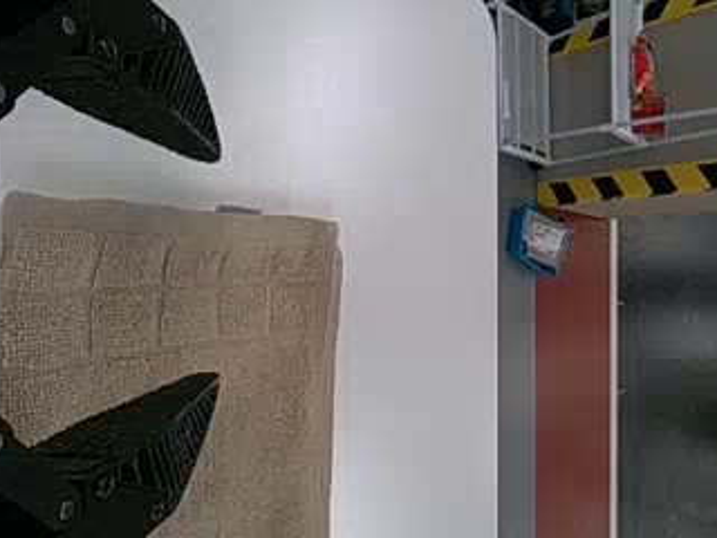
Give the 3D distance separating the spot at (574, 451) and the spot at (559, 337).
0.60 m

Which has the lower depth value, the spot at (559, 337) or the spot at (157, 243)?
the spot at (157, 243)

How far is the spot at (574, 451) from me, looking through this camera?
2.30 m

